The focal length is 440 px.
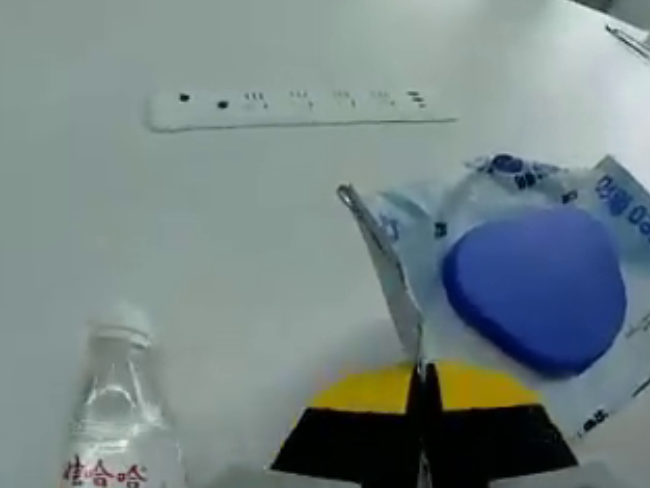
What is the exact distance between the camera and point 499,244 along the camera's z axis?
0.506 ft

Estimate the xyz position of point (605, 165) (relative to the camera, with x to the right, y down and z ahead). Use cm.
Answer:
(15.7, -4.1, 20.7)

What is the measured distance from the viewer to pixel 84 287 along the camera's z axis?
22.4cm

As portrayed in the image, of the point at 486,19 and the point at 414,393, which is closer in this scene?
the point at 414,393

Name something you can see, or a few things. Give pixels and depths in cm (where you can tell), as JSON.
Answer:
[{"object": "small water bottle", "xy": [119, 455]}, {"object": "white power strip", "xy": [300, 106], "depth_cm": 36.4}, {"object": "white table", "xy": [19, 154]}, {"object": "clear plastic packet", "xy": [640, 308]}]

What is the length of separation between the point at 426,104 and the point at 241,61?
0.19 metres

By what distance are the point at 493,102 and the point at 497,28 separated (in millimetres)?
289

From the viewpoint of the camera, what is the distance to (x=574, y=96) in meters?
0.55

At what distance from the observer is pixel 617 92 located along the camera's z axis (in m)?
0.63

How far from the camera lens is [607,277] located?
16.4 cm

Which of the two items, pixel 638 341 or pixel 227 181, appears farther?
pixel 227 181

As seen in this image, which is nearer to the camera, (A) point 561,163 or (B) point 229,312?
(B) point 229,312

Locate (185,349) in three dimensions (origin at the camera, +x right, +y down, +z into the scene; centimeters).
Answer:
(-7.5, 5.7, 22.1)

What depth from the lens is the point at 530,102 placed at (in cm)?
48.9

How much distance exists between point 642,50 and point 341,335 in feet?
4.46

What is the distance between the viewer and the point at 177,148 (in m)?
0.30

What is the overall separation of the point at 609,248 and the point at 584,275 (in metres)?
0.04

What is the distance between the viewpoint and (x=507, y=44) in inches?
23.57
